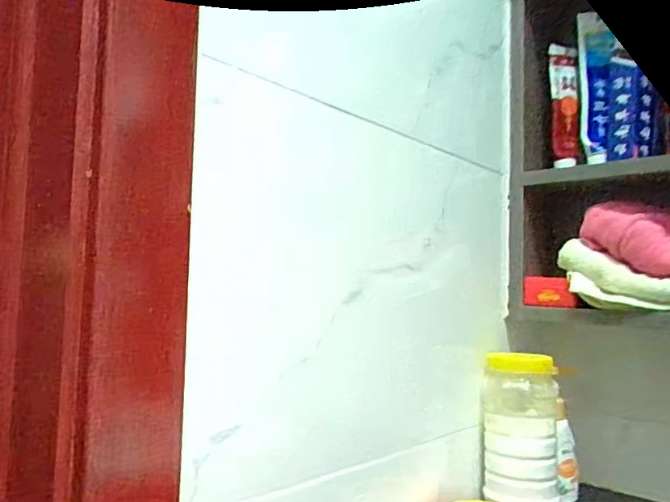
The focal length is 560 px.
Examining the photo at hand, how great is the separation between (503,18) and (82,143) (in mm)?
614

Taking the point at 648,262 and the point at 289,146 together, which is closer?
the point at 648,262

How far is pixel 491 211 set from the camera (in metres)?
0.712

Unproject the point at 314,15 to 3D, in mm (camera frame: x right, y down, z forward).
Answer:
(-35, -405, 961)

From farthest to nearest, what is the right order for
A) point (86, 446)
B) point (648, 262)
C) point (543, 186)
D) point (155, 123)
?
point (543, 186) > point (648, 262) > point (155, 123) > point (86, 446)

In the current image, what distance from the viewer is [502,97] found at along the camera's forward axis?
2.406 feet

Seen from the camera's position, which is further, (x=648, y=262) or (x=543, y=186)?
(x=543, y=186)

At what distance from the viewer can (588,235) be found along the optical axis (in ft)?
2.162

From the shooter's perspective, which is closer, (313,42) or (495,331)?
(495,331)

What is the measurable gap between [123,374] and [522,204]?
543mm

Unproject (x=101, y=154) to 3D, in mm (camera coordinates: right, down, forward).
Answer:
(-131, -54, 312)

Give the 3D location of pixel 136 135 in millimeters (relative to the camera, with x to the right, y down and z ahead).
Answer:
(-115, -67, 323)

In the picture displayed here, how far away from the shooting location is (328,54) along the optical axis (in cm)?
97.6

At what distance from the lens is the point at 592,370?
1067mm

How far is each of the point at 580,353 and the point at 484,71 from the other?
634mm

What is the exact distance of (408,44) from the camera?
34.34 inches

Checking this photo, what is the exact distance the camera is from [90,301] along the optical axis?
12.04 inches

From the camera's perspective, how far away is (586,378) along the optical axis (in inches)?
43.68

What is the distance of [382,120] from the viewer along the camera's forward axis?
0.920 m

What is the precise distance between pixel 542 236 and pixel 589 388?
561 mm

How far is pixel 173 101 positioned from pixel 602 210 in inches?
19.84

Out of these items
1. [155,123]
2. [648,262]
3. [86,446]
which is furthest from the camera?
[648,262]

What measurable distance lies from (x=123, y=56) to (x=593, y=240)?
550mm
